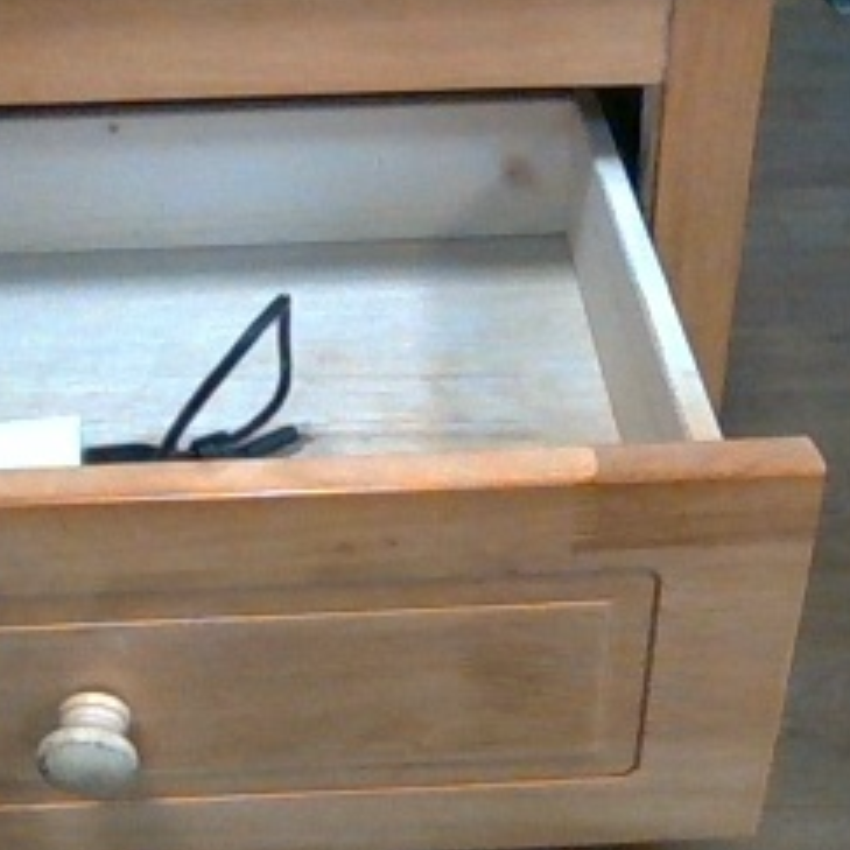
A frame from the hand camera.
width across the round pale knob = 2.2 cm
